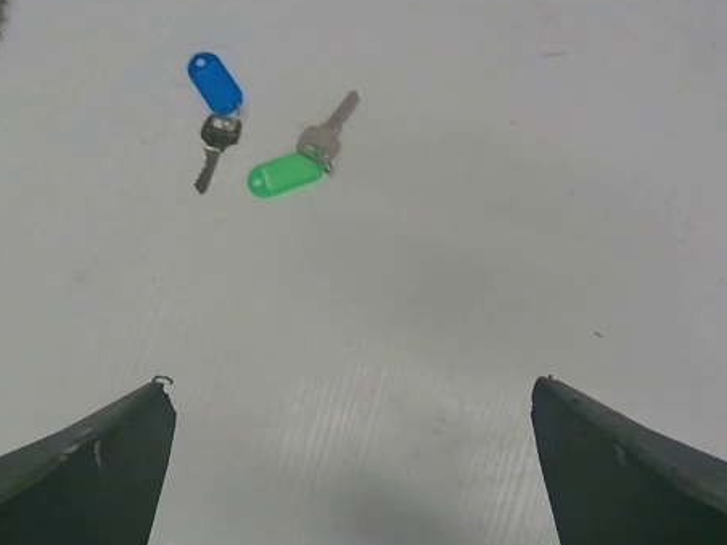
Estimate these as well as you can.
A curtain is lowered over the photo from its top edge. Which of the green-tagged key at pixel [293, 171] or the blue-tagged key at pixel [206, 69] gets covered first?

the blue-tagged key

Gripper's leading side when heading for the blue-tagged key at pixel [206, 69], camera view: right or left?

left

If pixel rows were numbered from the bottom of the photo upward, which of the blue-tagged key at pixel [206, 69] or the green-tagged key at pixel [293, 171] would sit on a lower-numbered row?

the green-tagged key

